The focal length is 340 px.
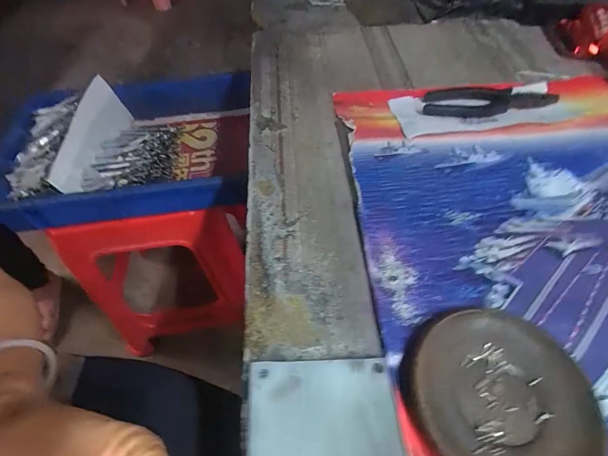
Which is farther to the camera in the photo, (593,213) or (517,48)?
(517,48)

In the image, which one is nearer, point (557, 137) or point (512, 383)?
point (512, 383)

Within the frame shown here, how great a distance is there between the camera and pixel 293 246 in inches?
12.07

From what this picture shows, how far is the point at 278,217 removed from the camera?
324 millimetres

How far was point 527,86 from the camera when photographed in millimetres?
438

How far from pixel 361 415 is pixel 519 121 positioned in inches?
14.94

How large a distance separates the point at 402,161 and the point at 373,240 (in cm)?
11.4

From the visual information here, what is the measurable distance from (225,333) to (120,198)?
393 mm

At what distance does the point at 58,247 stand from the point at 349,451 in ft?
1.89

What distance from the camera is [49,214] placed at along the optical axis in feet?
1.66

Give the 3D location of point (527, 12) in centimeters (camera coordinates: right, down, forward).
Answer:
(36.9, -35.6, 56.5)

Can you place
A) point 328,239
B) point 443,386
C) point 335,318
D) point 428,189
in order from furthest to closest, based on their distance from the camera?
point 428,189 → point 328,239 → point 335,318 → point 443,386

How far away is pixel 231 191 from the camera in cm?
51.3

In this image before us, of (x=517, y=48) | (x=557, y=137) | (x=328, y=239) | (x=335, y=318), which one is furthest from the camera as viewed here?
(x=517, y=48)

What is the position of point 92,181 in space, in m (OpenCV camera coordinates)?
(-0.324, -0.072, 0.525)

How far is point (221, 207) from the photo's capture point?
54.9cm

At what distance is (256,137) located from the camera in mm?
396

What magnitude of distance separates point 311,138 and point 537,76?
0.34m

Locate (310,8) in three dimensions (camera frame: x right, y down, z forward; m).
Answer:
(0.011, -0.414, 0.644)

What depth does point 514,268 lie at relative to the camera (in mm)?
289

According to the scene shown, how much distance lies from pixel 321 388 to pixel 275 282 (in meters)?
0.09

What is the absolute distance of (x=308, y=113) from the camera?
1.401 feet

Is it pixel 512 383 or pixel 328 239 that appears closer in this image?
pixel 512 383
